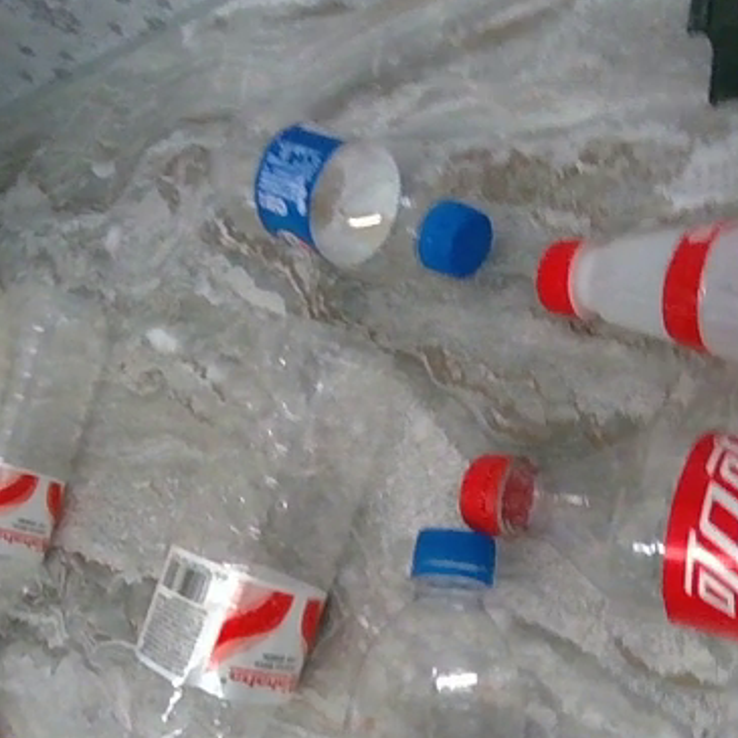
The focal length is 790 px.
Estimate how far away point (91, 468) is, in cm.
46.9
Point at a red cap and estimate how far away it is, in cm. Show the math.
Position in the image: (555, 267)
Edges: (556, 311), (560, 241)
Size in the image = sqrt((560 - 556)^2 + (311 - 241)^2) = 70 px
Physical size ≈ 2.7 cm
Depth = focal length * physical size / size in the image = 790 * 2.7 / 70 = 30.5 cm
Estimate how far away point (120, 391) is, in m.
0.48
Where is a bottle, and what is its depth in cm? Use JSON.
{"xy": [437, 706], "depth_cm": 27.2}
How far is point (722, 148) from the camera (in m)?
0.32
